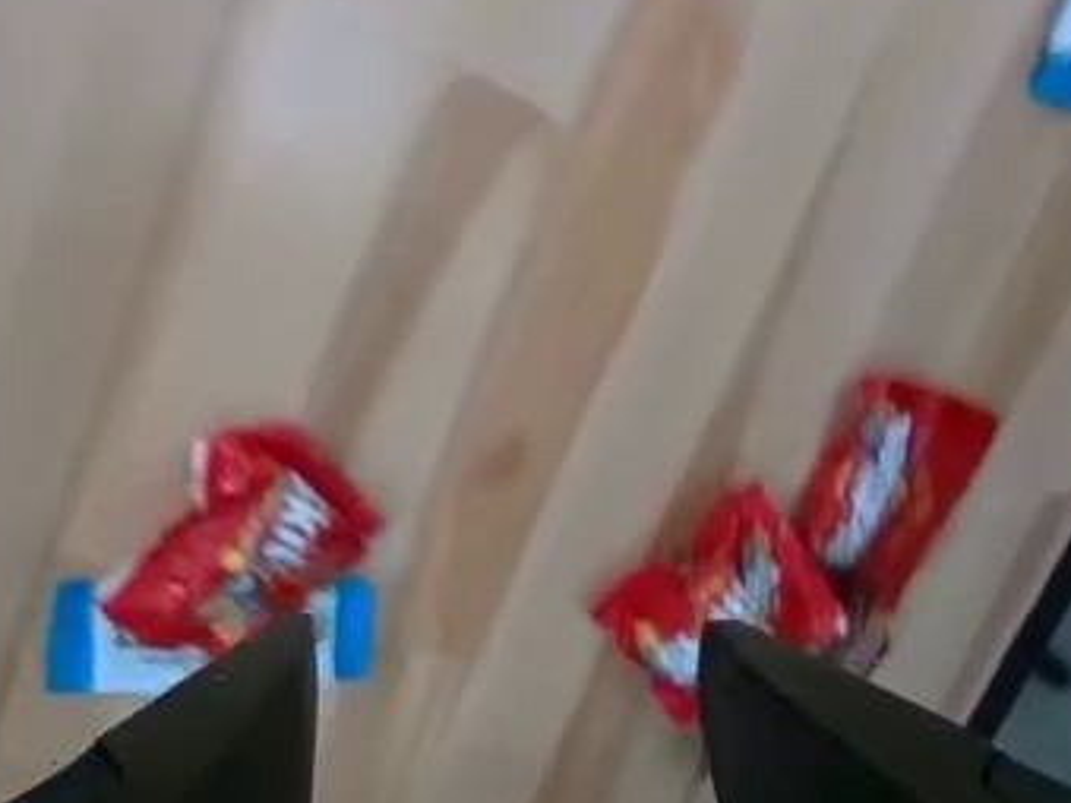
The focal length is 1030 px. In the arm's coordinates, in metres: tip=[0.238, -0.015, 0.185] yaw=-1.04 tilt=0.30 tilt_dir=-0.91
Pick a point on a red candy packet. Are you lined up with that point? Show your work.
Red candy packet: at (911, 431)
Spot straight below the gripper: (251, 350)
Gap right in the picture ≈ 0.225 m
Gap up in the picture ≈ -0.040 m
Picture right, in the arm's axes = (cos(yaw), sin(yaw)) = (cos(-1.04), sin(-1.04)) = (0.506, -0.862)
Picture up, in the arm's axes = (-sin(yaw), cos(yaw)) = (0.862, 0.506)
Move = gap right * picture right + gap up * picture up = 0.225 * (0.506, -0.862) + (-0.040) * (0.862, 0.506) = (0.079, -0.214) m
Target = tip + move = (0.238, -0.015) + (0.079, -0.214) = (0.317, -0.229) m
Length of the move = sqrt(0.079^2 + (-0.214)^2) = 0.228 m
Lined up (within 0.02 m)? 0.228 >= 0.02, so no
